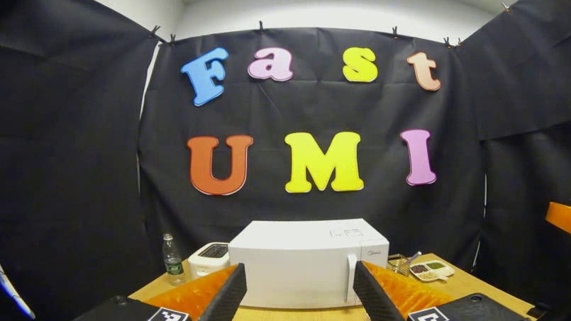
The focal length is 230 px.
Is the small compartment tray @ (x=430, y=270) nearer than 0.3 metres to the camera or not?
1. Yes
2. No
2. No
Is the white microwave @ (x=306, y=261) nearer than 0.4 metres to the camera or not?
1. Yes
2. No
2. No
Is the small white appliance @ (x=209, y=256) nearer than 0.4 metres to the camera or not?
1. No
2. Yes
1. No
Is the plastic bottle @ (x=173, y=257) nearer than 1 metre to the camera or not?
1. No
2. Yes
2. Yes
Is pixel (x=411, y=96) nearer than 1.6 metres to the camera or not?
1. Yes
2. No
1. Yes
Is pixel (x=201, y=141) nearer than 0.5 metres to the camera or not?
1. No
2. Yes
1. No
